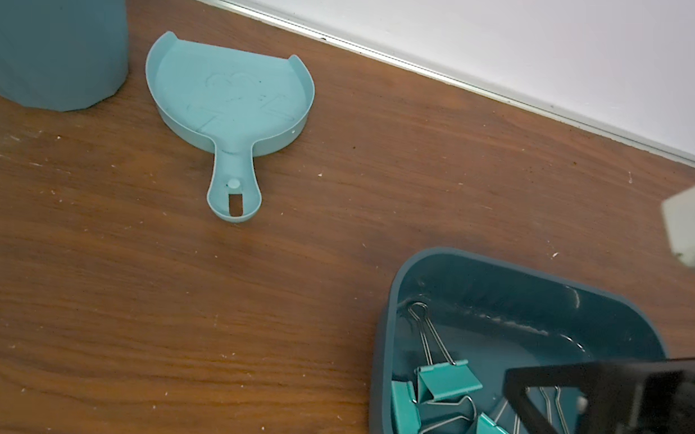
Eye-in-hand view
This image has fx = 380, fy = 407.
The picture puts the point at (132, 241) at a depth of 291 millimeters.
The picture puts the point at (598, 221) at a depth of 453 millimeters.
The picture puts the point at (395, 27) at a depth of 464 millimeters.
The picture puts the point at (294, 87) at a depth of 398 millimeters.
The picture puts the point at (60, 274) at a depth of 266 millimeters.
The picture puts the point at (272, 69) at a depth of 404 millimeters.
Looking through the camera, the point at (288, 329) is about 289 millimeters away.
